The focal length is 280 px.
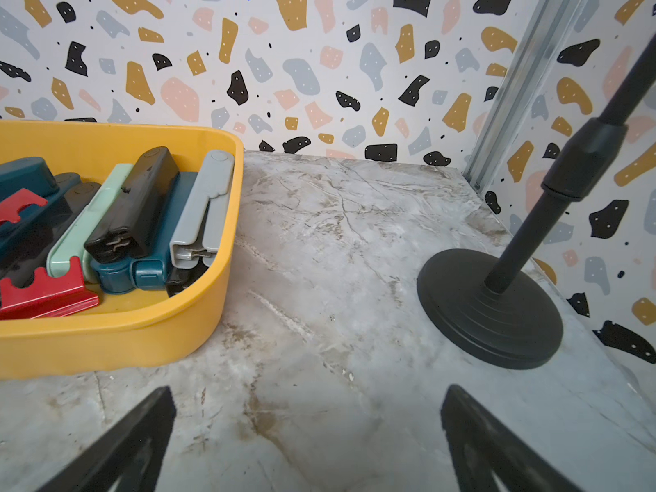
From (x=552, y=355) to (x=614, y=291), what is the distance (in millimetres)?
159

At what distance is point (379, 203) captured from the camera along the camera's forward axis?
36.8 centimetres

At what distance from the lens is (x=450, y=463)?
16.7cm

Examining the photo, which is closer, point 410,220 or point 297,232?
point 297,232

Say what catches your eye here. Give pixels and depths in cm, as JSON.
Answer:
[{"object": "storage box", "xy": [70, 345], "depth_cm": 13.9}, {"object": "pruning pliers", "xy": [134, 204], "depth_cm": 20.9}]

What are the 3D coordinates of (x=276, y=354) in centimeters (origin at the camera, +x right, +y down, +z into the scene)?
(-3.9, 7.3, 19.9)

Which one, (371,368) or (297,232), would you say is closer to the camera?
(371,368)

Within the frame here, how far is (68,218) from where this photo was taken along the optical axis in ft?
0.749

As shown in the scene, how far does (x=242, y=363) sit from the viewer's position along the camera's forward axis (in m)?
0.191

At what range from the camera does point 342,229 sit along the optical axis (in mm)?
317

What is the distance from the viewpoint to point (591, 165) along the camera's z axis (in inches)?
6.77

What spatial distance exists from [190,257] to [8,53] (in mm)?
470

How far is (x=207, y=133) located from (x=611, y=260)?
456 millimetres

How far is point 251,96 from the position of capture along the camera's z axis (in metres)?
0.420

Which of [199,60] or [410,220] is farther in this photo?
[199,60]

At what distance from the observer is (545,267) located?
0.387 meters

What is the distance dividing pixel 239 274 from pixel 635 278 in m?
0.386

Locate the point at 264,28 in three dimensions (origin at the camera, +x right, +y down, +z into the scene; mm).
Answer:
(-88, -279, 371)
